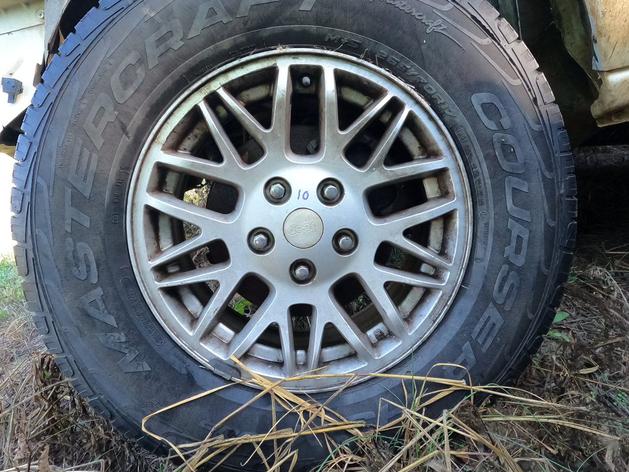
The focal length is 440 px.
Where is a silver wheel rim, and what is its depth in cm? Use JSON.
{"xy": [350, 223], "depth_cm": 60.0}
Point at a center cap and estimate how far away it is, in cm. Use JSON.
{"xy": [303, 227], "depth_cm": 59.3}
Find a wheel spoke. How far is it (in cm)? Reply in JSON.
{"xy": [186, 210], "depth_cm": 59.5}
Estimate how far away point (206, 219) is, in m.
0.60
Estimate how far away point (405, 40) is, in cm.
58.3
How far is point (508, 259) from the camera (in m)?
0.60
